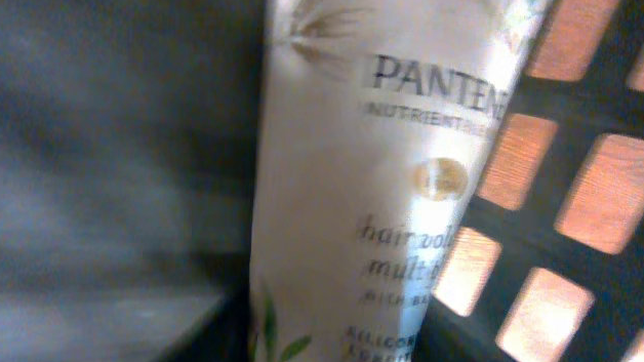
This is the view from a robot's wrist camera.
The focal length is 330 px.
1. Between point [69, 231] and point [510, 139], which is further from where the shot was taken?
point [510, 139]
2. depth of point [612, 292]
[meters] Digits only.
0.076
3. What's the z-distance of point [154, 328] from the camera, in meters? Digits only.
0.089
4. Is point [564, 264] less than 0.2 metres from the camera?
yes
